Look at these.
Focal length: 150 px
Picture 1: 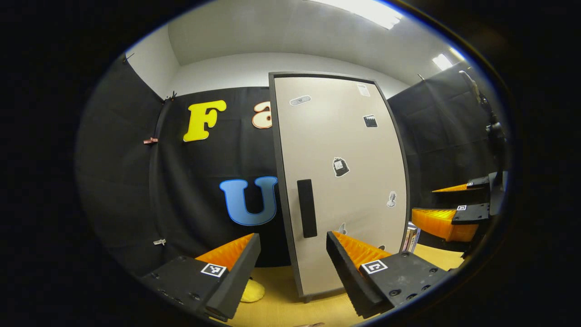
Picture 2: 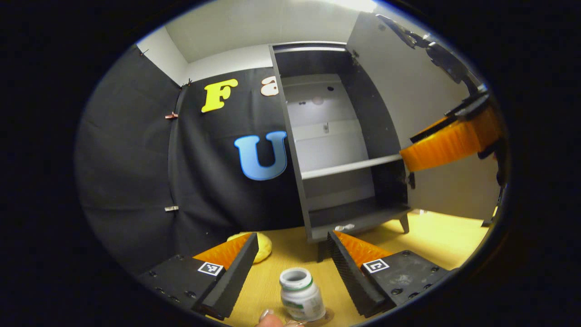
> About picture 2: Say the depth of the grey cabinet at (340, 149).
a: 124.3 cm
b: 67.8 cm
b
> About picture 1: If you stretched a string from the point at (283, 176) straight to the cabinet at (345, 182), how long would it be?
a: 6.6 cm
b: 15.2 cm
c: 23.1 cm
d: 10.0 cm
b
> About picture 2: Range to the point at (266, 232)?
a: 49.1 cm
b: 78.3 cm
b
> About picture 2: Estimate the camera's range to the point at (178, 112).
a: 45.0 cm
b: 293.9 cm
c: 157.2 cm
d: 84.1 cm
d
